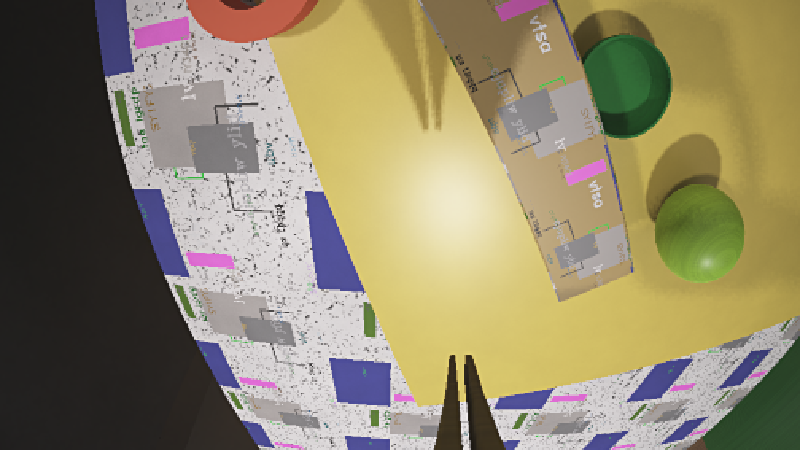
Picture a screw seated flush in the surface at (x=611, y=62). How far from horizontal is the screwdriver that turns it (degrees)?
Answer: Roughly 90°
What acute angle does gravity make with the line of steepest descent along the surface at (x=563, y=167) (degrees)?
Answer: Roughly 90°
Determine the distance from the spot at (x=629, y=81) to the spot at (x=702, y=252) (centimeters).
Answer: Roughly 9 centimeters
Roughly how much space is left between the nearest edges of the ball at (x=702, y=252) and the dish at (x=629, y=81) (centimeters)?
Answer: Roughly 4 centimeters
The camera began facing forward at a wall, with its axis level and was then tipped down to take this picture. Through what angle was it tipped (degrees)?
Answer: Roughly 56°
